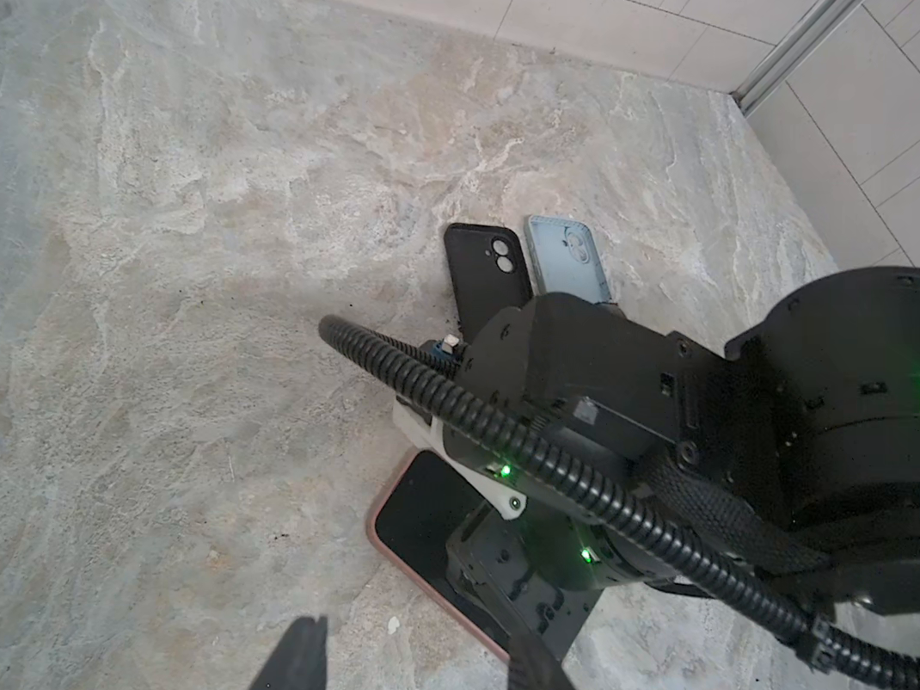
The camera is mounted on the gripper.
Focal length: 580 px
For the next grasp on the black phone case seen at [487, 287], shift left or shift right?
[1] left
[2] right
[2] right
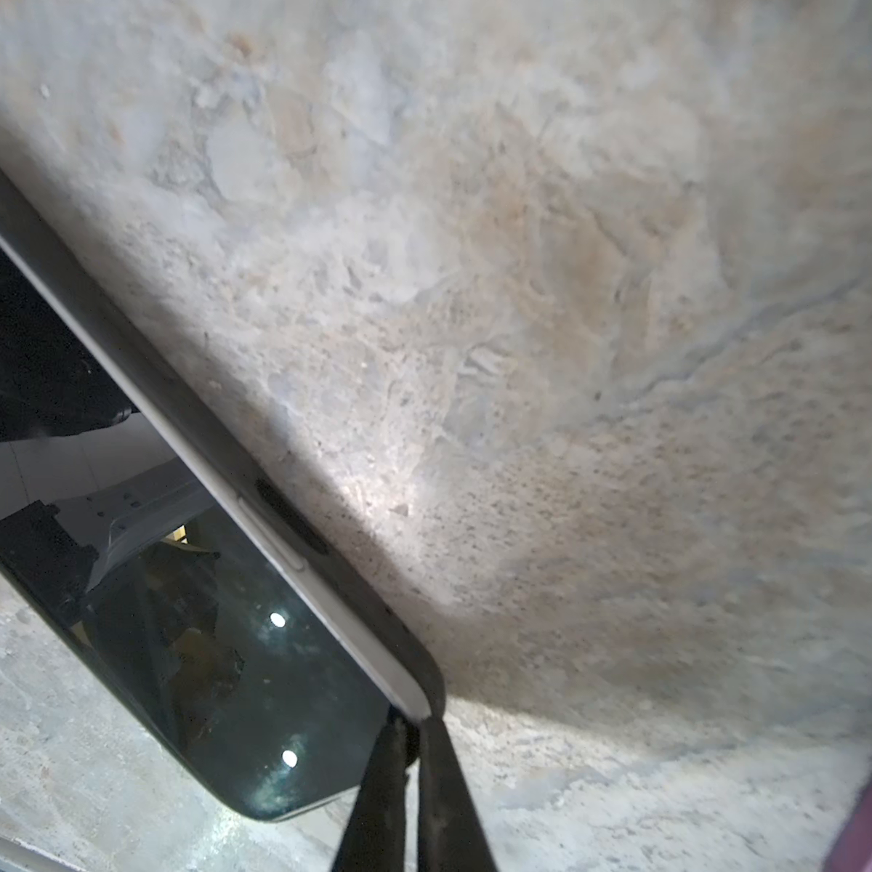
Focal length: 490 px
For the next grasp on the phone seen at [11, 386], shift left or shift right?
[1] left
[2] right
[1] left
